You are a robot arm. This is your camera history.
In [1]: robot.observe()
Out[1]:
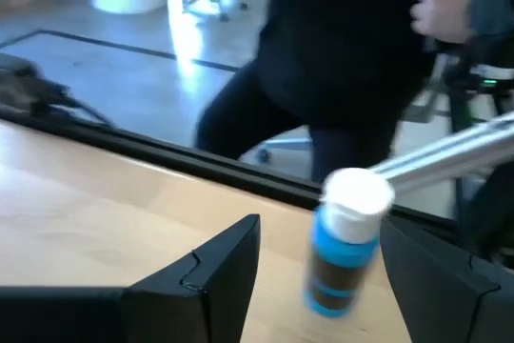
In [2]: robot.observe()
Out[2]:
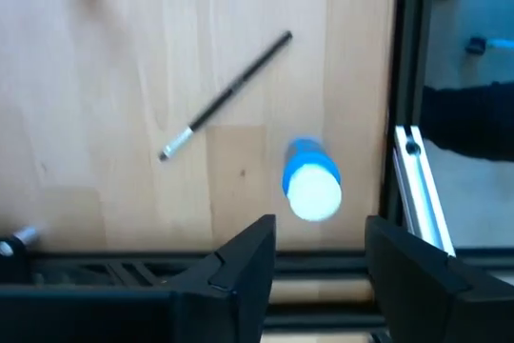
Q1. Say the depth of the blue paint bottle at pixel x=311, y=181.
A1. 15.4 cm

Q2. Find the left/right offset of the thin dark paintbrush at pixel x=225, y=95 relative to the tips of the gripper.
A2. 6.0 cm to the left

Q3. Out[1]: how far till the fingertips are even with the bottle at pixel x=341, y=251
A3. 2.2 cm

